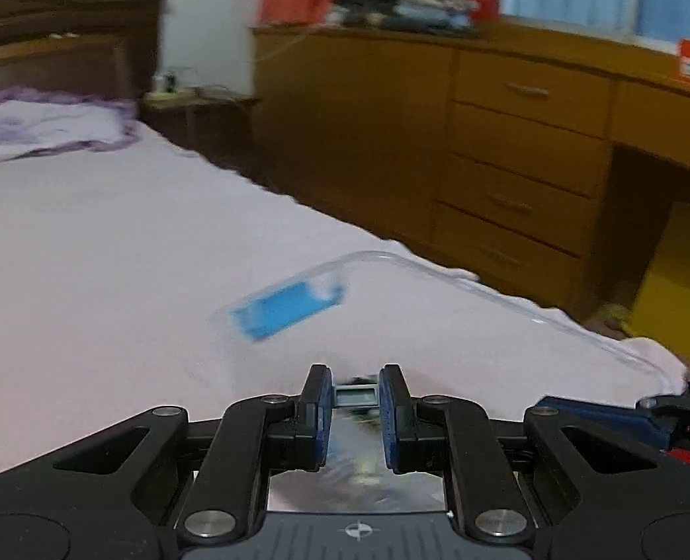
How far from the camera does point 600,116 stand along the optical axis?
1.092 meters

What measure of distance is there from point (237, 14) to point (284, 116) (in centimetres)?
55.9

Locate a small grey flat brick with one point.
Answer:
(356, 392)

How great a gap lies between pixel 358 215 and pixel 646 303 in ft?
3.619

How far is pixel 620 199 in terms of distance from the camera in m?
1.254

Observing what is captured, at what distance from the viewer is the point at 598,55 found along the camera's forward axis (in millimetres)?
1433

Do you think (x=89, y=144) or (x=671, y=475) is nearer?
(x=671, y=475)

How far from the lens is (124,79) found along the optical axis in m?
1.680

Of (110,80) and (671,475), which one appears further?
(110,80)

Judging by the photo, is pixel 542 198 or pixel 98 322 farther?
pixel 542 198

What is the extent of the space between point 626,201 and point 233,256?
3.869 feet

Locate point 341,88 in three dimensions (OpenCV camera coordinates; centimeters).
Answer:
(-1.5, -72.2, 177.8)

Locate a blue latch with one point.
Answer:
(282, 313)

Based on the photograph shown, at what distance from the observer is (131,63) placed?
1.687 meters

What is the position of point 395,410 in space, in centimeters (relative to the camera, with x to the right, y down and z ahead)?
(1.2, 3.0, 11.2)

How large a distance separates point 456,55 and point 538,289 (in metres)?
0.760

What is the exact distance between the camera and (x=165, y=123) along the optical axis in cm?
169.7

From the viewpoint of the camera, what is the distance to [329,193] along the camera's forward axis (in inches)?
78.01

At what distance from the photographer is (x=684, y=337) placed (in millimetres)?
1305

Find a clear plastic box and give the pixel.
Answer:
(414, 270)
